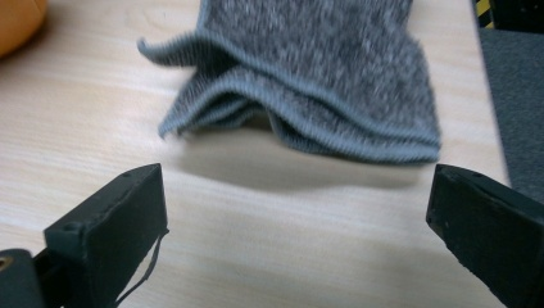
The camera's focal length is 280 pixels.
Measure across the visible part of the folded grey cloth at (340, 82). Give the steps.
Physical size ≈ 11.2 cm
Edges: (187, 82), (429, 82)
Size in pixels = 429 − 187 = 242 px
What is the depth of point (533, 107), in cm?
88.8
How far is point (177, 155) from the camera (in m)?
0.14
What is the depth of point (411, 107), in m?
0.12
